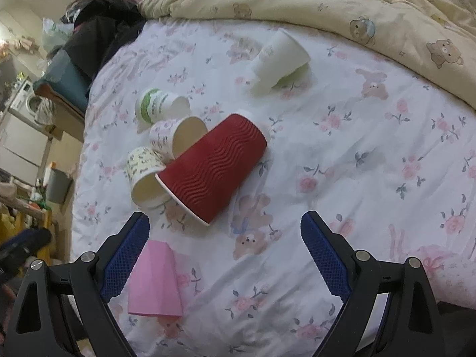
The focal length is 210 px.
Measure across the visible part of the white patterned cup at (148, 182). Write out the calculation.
Real span ≈ 9.1 cm
Endpoints: (142, 147), (153, 208)
Apparent span = √((153 - 142)² + (208 - 147)²) = 62 px
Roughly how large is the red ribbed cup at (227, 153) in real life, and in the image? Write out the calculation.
Real span ≈ 11.8 cm
Endpoints: (179, 202), (255, 126)
Apparent span = √((255 - 179)² + (202 - 126)²) = 107 px
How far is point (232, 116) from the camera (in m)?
0.244
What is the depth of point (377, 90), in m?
0.223
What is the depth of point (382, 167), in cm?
18.8
